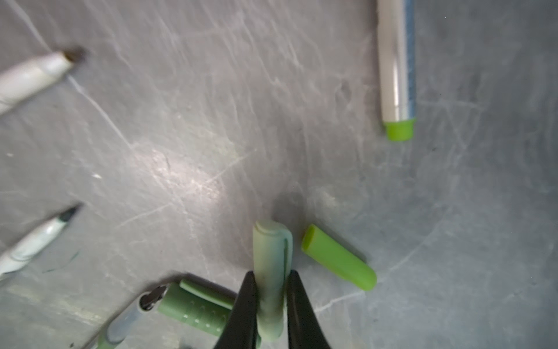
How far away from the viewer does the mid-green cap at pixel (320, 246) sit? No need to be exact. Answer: The scene depth at the mid-green cap at pixel (320, 246) is 4 inches.
